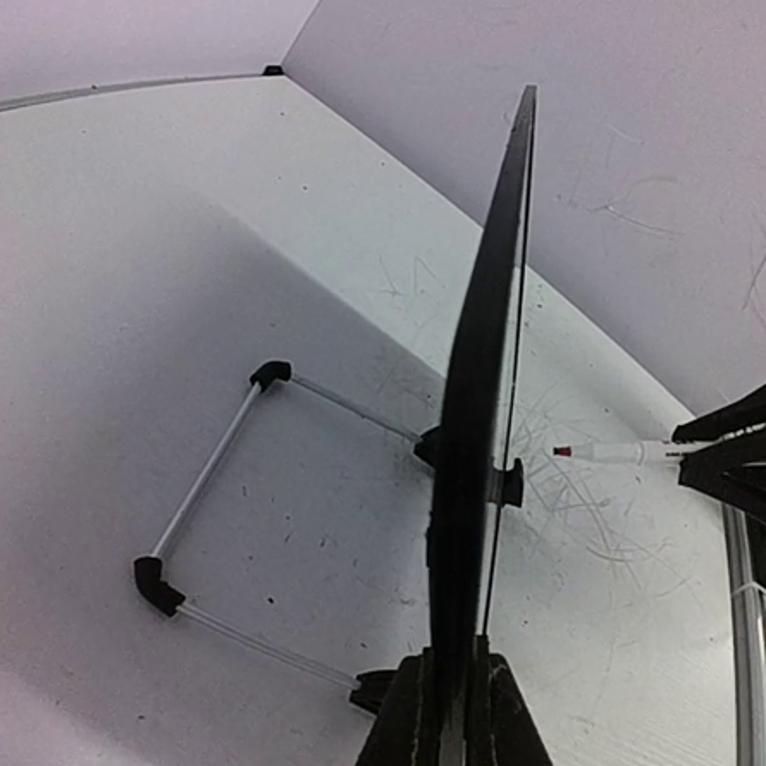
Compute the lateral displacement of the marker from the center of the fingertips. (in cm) right: 8.2
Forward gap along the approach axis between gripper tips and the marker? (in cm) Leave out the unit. 12.3
